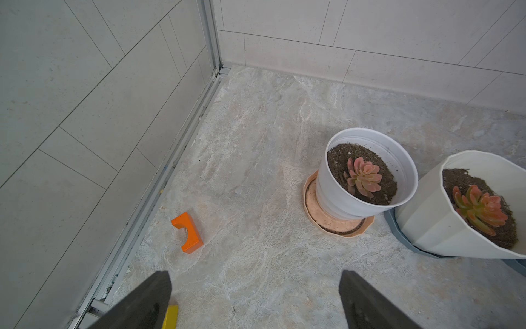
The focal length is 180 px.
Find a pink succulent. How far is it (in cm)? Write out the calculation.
Location: (364, 177)
Edges: (359, 192), (365, 162)
Span in pixels = √((365 − 359)² + (192 − 162)²) = 31 px
Actual span ≈ 4.7 cm
Distance from the camera = focal length × actual span ÷ span in pixels = 180 × 4.7 ÷ 31 = 27.3 cm
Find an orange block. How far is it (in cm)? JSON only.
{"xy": [181, 222], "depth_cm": 32.1}
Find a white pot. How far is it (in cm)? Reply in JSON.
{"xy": [430, 222], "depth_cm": 26.6}
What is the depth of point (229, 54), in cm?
58.1
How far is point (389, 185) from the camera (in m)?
0.289
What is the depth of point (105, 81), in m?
0.291
